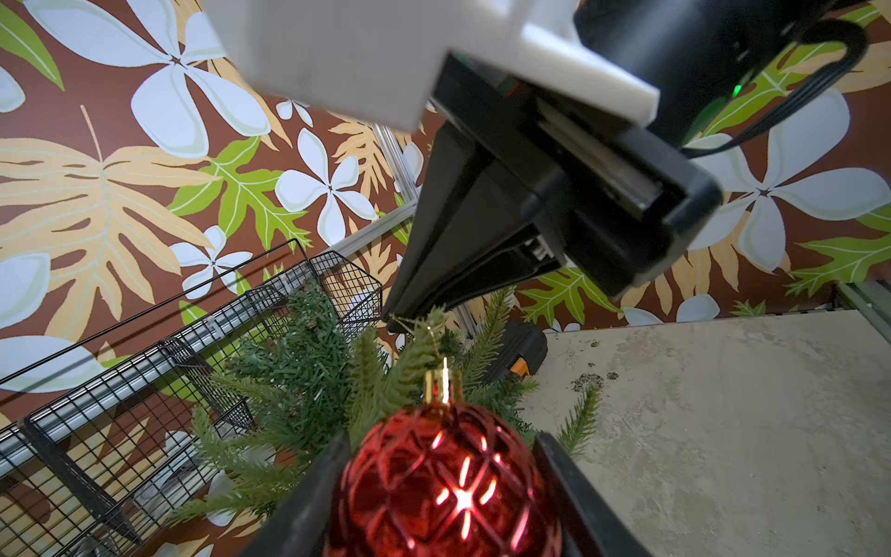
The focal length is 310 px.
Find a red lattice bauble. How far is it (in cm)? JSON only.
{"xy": [441, 490], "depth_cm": 6.2}
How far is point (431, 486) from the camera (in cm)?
6.2
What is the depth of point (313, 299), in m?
0.19
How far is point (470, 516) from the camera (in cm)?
5.9
